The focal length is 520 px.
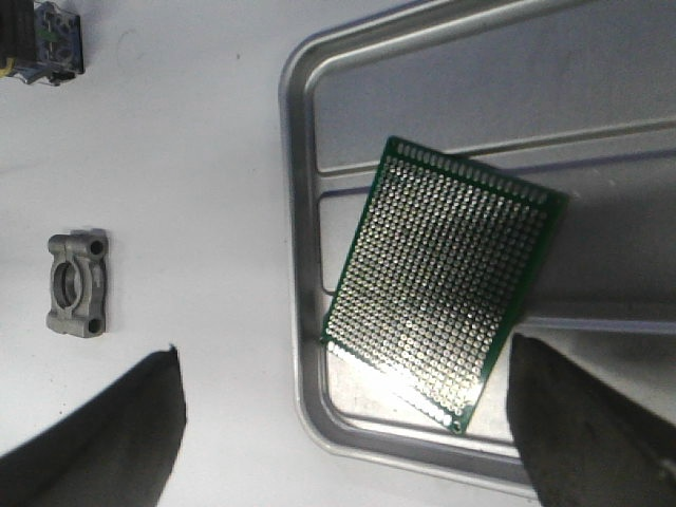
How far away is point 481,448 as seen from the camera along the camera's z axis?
16.2 cm

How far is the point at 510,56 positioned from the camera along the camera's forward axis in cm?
15.4

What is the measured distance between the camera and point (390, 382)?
0.582 ft

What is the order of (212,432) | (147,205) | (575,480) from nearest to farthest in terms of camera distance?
(575,480)
(212,432)
(147,205)

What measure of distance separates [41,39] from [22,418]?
228mm

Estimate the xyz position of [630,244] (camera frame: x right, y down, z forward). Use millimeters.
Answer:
(78, 1, 138)

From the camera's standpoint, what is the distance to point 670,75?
0.13 meters

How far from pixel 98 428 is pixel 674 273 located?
13.4 cm

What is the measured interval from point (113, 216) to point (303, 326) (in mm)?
136

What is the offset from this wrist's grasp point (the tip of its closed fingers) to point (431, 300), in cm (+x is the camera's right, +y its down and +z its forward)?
(2.8, -1.3, 5.1)

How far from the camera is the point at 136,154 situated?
258mm

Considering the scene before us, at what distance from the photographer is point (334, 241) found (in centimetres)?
19.0

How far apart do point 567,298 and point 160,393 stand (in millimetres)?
110

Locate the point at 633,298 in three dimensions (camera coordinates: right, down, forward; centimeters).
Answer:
(7.8, 1.5, 13.8)

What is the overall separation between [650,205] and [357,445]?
0.387ft

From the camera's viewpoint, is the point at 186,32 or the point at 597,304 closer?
the point at 597,304

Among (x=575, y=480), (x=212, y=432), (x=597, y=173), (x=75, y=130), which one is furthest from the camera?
(x=75, y=130)

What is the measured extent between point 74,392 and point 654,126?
301 millimetres

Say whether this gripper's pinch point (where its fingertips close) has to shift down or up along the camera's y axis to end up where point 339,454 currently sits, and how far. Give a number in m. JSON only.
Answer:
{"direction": "down", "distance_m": 0.042}

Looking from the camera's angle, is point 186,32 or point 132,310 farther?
point 132,310

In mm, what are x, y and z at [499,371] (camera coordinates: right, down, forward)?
(50, 39, 158)

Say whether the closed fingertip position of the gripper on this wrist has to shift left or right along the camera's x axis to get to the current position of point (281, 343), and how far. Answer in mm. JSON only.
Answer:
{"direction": "left", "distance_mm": 24}

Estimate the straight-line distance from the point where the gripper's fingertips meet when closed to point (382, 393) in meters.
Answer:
0.07

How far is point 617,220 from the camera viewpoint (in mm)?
139

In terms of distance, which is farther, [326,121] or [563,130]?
[326,121]

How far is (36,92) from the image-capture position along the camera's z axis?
1.012ft

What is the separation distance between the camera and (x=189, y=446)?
0.24 meters
